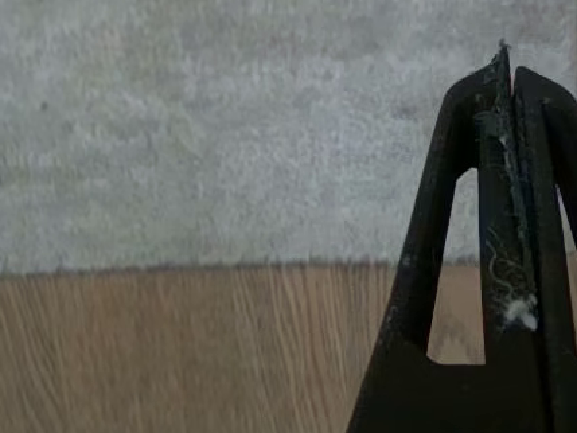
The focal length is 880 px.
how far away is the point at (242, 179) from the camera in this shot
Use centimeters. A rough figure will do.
About 57 cm.
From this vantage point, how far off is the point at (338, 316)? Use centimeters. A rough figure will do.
The depth is 59 cm.
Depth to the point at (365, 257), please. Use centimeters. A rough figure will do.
It's about 55 cm away.
